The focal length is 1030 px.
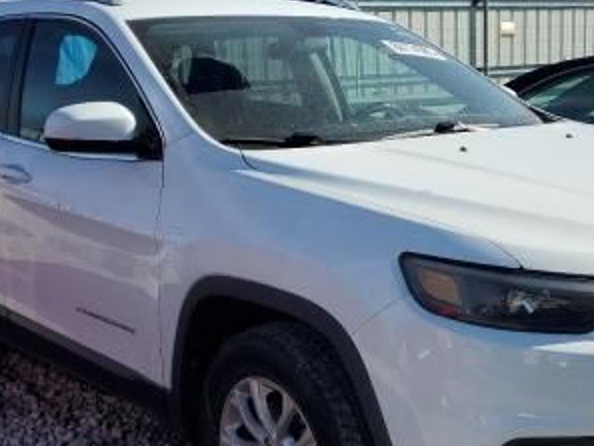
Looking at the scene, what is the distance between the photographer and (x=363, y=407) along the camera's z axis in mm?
2683

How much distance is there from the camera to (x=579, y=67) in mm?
7150

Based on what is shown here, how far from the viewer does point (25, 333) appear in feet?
13.8

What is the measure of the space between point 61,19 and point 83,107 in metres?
0.86

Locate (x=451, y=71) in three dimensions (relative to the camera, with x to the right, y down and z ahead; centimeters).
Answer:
(66, -65, 440)

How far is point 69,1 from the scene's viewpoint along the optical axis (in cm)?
413

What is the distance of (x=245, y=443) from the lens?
10.3 feet

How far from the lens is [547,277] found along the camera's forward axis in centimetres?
249

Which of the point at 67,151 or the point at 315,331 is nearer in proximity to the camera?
the point at 315,331

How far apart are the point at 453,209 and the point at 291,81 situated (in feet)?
4.08

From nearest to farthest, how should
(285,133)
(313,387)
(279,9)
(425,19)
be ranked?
(313,387) < (285,133) < (279,9) < (425,19)

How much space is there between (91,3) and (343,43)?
3.21 ft

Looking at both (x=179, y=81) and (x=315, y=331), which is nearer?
(x=315, y=331)

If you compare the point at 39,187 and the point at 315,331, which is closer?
the point at 315,331

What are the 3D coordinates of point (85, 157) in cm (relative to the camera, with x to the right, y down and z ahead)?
(-75, -23, 373)

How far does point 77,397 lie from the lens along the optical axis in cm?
482

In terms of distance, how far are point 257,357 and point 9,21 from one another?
227cm

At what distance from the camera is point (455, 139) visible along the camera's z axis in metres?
3.57

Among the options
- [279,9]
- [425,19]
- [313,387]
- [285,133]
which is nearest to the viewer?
[313,387]

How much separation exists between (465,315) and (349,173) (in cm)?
69

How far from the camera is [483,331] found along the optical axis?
2465mm

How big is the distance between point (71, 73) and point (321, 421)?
1878 mm

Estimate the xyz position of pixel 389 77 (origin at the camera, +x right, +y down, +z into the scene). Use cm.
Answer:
(36, -57, 407)
